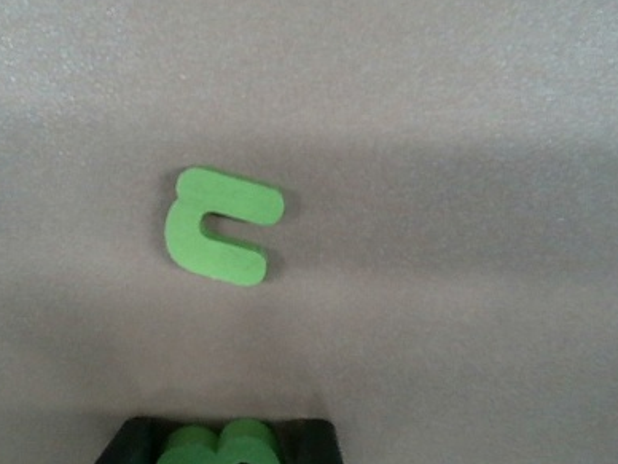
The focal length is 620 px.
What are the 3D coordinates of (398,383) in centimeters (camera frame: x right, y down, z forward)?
(2.2, 3.8, 15.4)

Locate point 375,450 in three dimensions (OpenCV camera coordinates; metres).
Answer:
(0.017, 0.055, 0.157)

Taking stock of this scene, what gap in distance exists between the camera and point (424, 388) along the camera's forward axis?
0.155 m

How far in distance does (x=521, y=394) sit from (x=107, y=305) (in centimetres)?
10.5

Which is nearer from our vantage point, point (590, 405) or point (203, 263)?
point (203, 263)

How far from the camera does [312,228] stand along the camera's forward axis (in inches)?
5.76

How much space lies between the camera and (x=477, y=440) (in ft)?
0.520

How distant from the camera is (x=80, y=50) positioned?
0.135m

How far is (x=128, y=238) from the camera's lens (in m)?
0.143

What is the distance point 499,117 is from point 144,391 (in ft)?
0.351

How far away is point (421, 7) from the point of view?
0.139m

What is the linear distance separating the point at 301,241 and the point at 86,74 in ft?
0.204

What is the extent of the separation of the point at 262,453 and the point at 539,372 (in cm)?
7.1

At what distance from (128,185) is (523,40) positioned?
0.313 ft

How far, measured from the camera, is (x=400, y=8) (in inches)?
5.47

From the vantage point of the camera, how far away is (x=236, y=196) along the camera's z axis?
13.5cm

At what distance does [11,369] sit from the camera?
14.7 cm

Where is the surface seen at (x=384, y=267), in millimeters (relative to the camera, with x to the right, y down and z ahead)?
(18, 8, 149)

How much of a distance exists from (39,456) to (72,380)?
0.076 ft

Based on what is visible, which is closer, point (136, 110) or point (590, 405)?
point (136, 110)
